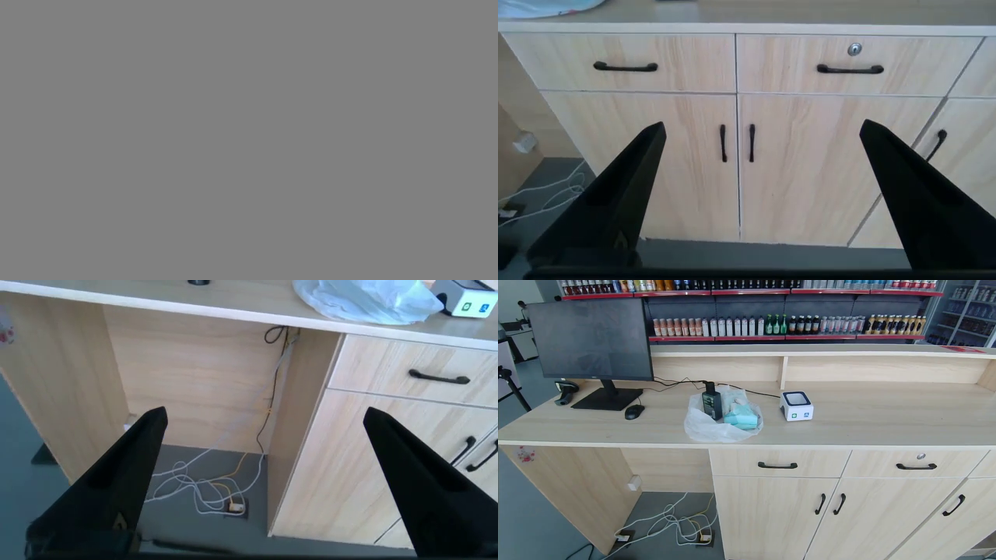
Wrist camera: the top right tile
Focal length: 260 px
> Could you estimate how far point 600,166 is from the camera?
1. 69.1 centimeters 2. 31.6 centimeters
1
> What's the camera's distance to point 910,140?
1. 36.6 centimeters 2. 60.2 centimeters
2
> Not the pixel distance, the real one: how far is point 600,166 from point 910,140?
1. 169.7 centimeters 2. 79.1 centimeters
2
